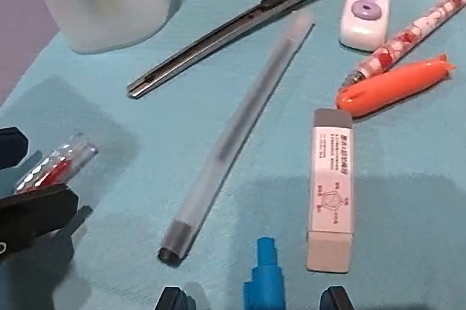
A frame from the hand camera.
need width of the white eraser @ column 332, row 194
Use mm. Answer: 15 millimeters
